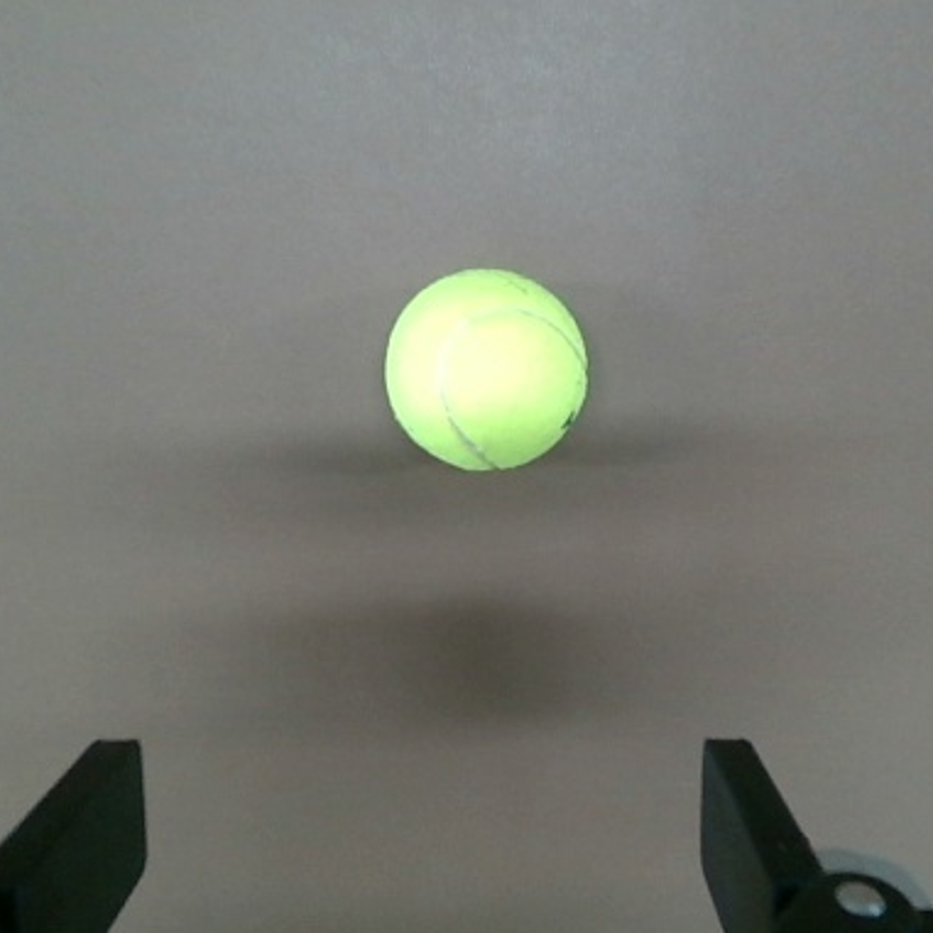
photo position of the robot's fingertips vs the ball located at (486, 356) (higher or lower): lower
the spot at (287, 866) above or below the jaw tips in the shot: below
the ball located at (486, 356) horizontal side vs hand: right
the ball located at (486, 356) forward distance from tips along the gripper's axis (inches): 5
